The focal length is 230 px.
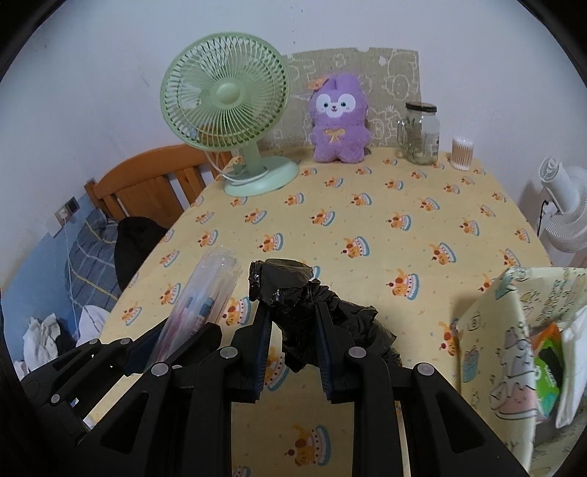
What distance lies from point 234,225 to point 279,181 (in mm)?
145

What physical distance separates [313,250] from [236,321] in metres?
0.134

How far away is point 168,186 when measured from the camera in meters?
0.761

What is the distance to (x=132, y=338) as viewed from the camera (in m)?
0.239

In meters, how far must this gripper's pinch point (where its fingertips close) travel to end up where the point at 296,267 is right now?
0.028

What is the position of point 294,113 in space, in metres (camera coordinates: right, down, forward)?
(0.007, -0.374, 0.527)

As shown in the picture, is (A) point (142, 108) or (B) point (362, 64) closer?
(B) point (362, 64)

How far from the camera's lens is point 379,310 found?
215mm

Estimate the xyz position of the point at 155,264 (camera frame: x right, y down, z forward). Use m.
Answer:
(-0.236, 0.021, 0.343)

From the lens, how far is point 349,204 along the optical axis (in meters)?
0.358

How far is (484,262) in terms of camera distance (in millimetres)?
217

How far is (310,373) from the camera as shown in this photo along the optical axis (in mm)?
184

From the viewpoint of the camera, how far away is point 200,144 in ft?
1.100

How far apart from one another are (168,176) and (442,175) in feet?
2.872

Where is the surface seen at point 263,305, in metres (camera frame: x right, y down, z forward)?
(-0.014, 0.026, 0.112)

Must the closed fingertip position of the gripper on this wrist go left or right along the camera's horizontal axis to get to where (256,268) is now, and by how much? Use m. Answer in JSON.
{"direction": "left", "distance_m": 0.020}

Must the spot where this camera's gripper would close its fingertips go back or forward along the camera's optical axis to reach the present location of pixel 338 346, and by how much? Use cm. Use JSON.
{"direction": "back", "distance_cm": 4.6}

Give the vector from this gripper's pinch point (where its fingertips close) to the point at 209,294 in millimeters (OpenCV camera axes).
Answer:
(-54, -10, 9)

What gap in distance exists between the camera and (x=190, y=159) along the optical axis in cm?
65.1

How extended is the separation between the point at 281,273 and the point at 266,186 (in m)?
0.361

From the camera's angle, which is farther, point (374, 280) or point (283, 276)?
point (374, 280)

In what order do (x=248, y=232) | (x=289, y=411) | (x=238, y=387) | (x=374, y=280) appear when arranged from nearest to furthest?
(x=238, y=387) < (x=289, y=411) < (x=374, y=280) < (x=248, y=232)

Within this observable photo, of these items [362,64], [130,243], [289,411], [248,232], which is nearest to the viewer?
[289,411]

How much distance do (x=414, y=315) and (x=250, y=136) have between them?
0.372 m

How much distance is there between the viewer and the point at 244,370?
73 mm

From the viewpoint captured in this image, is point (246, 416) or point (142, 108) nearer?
point (246, 416)

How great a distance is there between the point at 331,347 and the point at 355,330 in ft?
0.107
